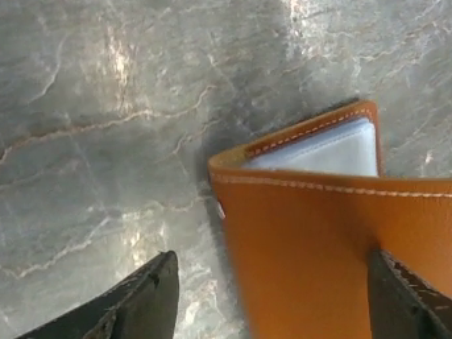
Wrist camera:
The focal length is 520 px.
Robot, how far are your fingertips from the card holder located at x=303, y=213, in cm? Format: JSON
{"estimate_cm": 2.0}
